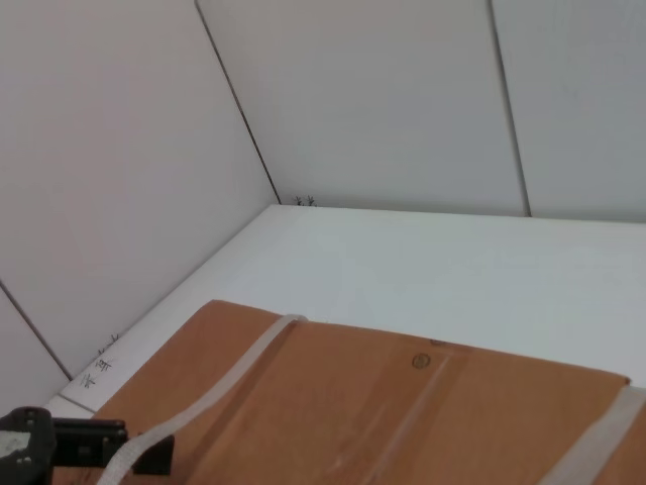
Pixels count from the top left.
the point at (56, 250) camera distance - 67.1 centimetres.
the point at (390, 384) depth estimate - 47.3 centimetres.
the point at (368, 233) vs the point at (628, 55) farther - The point at (368, 233).
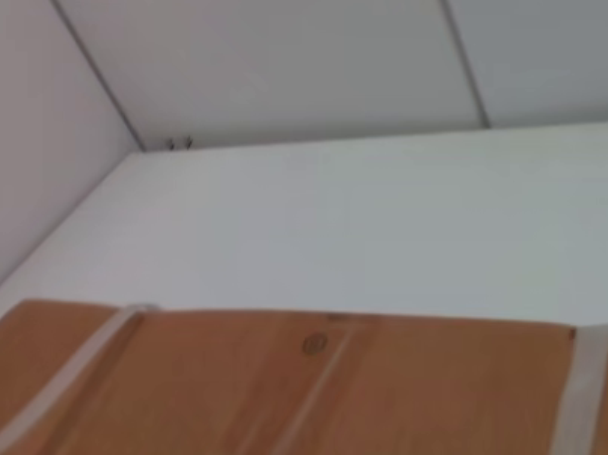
the point at (70, 213) camera distance - 88.4 centimetres.
the point at (337, 384) depth estimate - 48.5 centimetres.
the point at (157, 36) vs the point at (396, 228) farther - The point at (157, 36).
